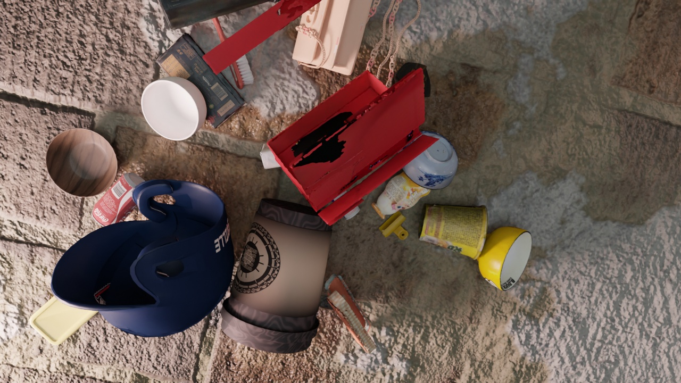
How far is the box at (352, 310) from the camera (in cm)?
87.2
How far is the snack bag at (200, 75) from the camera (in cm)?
84.0
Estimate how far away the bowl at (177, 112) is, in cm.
82.0
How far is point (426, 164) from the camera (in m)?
0.821
